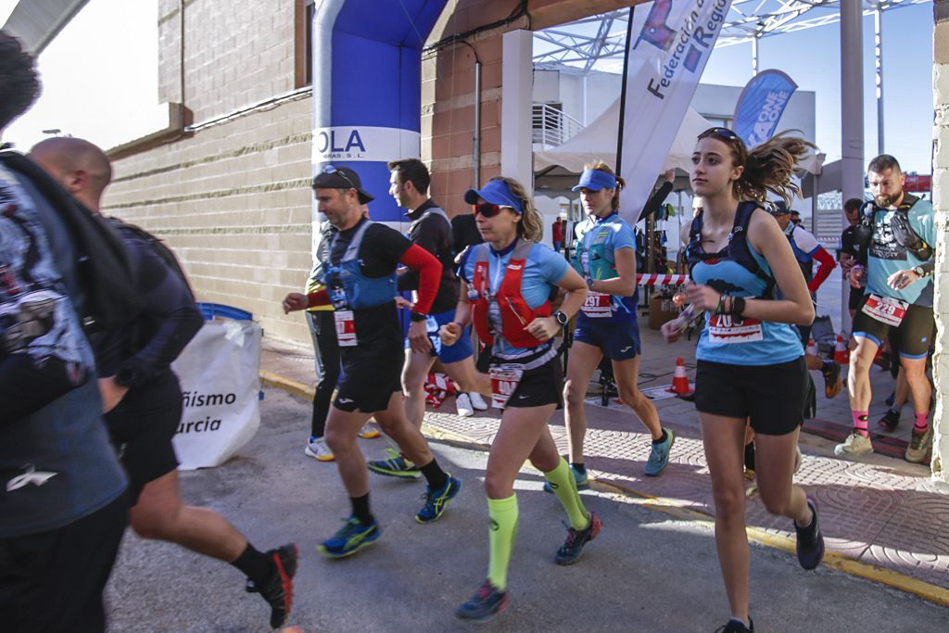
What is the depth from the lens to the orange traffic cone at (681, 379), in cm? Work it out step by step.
Edges: (677, 357), (683, 395)
True size parallel to the image plane: about 39.4 cm
Apparent size = sqrt((683 - 677)^2 + (395 - 357)^2) = 38 px
Focal length: about 740 px
Distance = focal length * true size / apparent size = 740 * 39.4 / 38 = 767.3 cm
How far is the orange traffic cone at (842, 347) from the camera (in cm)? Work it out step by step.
Edges: (843, 334), (840, 364)
True size parallel to the image plane: about 31.7 cm
Apparent size = sqrt((843 - 840)^2 + (364 - 334)^2) = 30 px
Distance = focal length * true size / apparent size = 740 * 31.7 / 30 = 781.9 cm
